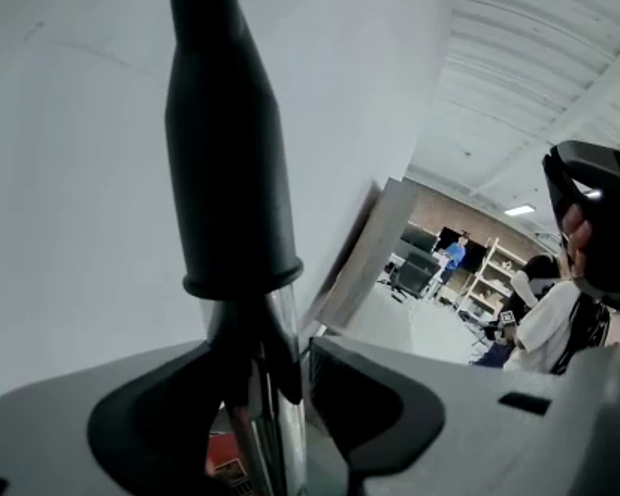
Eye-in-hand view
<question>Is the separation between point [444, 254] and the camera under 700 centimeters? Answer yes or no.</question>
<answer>yes</answer>
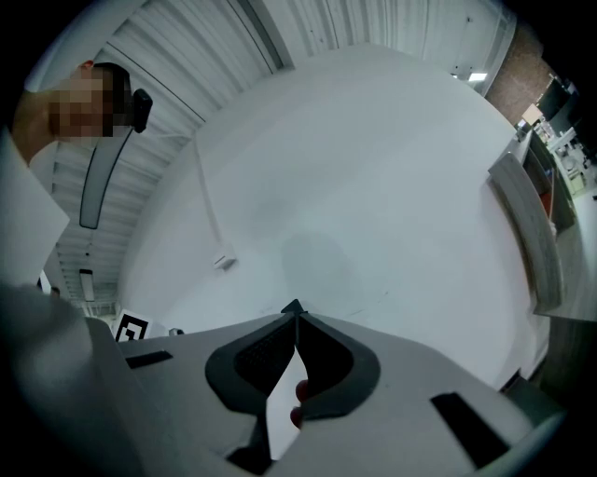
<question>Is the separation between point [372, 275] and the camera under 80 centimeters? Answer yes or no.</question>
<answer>yes</answer>
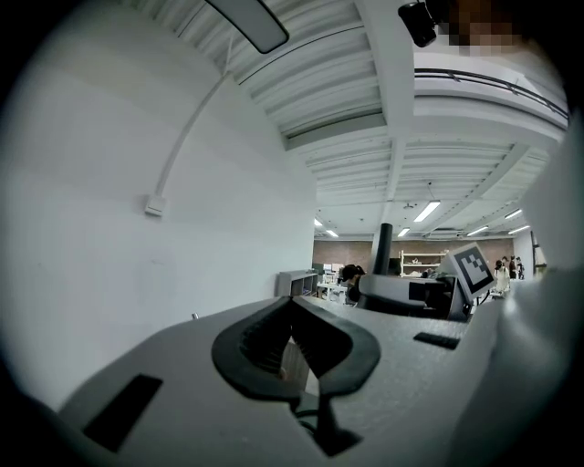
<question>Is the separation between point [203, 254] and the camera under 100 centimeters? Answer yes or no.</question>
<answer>yes</answer>
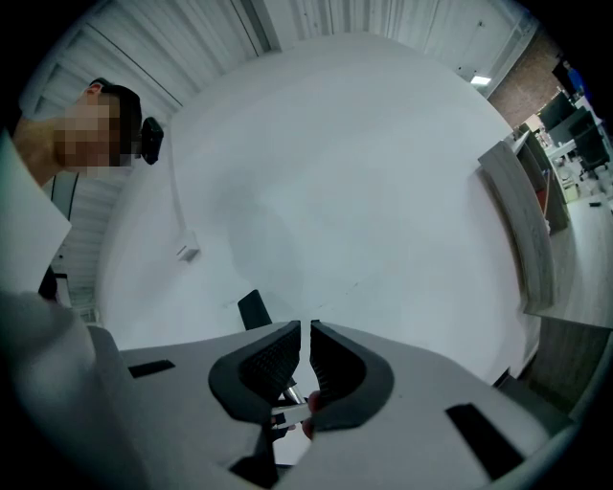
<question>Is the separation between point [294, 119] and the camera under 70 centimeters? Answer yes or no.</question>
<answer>yes</answer>
